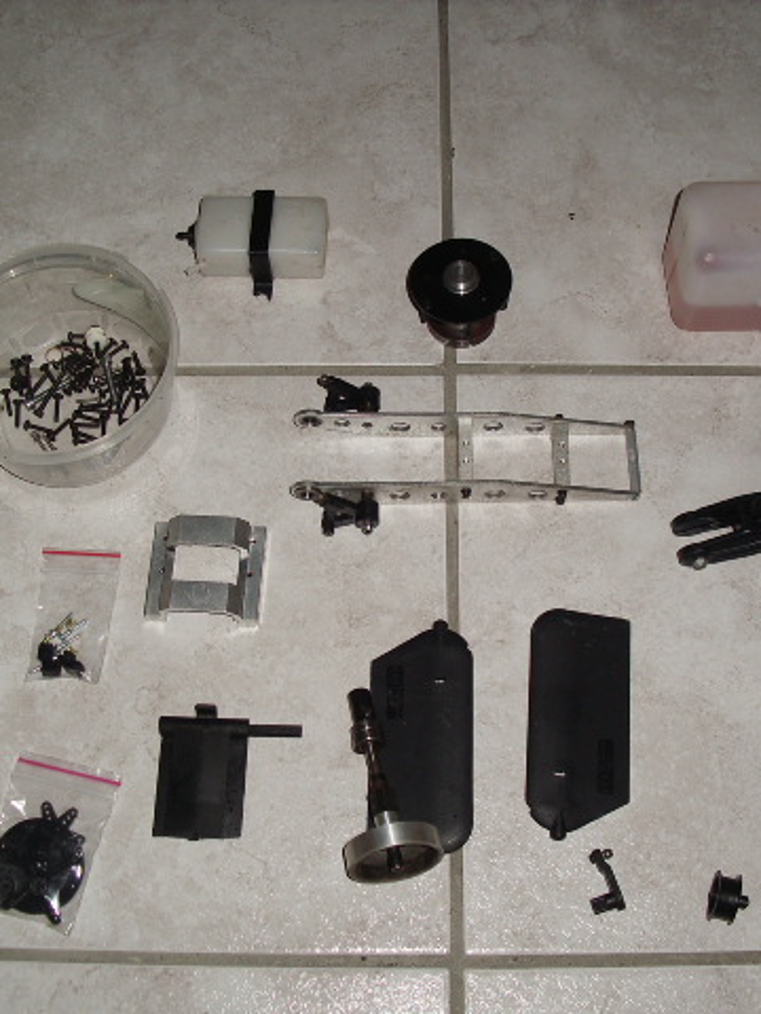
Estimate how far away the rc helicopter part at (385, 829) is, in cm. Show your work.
Edges: (366, 688), (366, 883)
True size ≈ 9.2 cm
Apparent size = 883 − 688 = 195 px
Focal length ≈ 1400 px
Distance from the camera = focal length × true size / apparent size = 1400 × 9.2 / 195 = 66.1 cm
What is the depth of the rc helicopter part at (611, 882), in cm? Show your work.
Edges: (597, 848), (609, 913)
True size ≈ 3.0 cm
Apparent size = √((609 − 597)² + (913 − 848)²) = 66 px
Distance from the camera = focal length × true size / apparent size = 1400 × 3.0 / 66 = 63.6 cm
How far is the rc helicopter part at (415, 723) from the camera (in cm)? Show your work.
Edges: (444, 622), (444, 853)
True size ≈ 11.1 cm
Apparent size = 853 − 622 = 231 px
Distance from the camera = focal length × true size / apparent size = 1400 × 11.1 / 231 = 67.3 cm
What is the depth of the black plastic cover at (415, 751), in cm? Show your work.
Edges: (443, 622), (443, 851)
True size ≈ 11.1 cm
Apparent size = 851 − 622 = 229 px
Distance from the camera = focal length × true size / apparent size = 1400 × 11.1 / 229 = 67.9 cm
